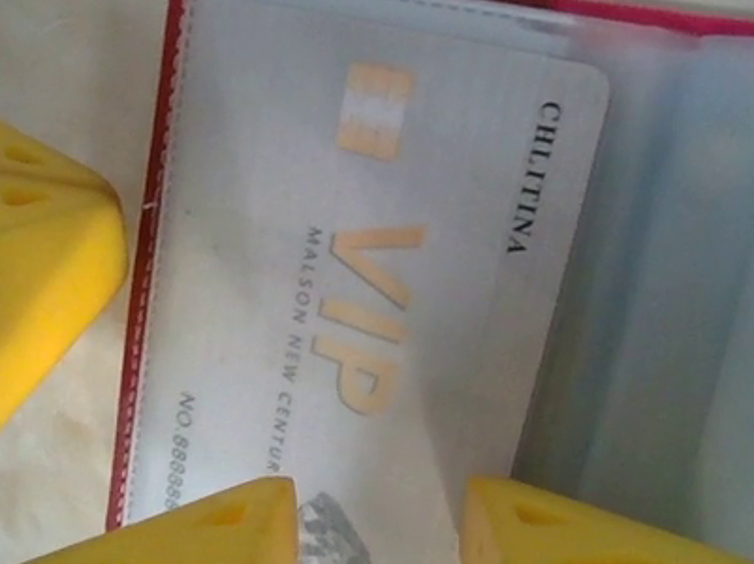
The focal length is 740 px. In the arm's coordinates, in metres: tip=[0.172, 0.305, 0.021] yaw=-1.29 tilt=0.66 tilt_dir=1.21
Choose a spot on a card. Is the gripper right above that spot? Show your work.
Card: at (399, 207)
Where the gripper would land: (416, 490)
Error right in the image ≈ -0.003 m
Error up in the image ≈ 0.038 m
Image right, in the arm's axes = (cos(yaw), sin(yaw)) = (cos(-1.29), sin(-1.29)) = (0.277, -0.961)
Image up, in the arm's axes = (-sin(yaw), cos(yaw)) = (0.961, 0.277)
Move = error right × image right + error up × image up = -0.003 × (0.277, -0.961) + 0.038 × (0.961, 0.277) = (0.036, 0.013) m
New position = tip + move = (0.172, 0.305) + (0.036, 0.013) = (0.208, 0.318) m
Distance to move = √(0.036² + 0.013²) = 0.038 m
Lined up (within 0.02 m)? 0.038 ≥ 0.02, so no
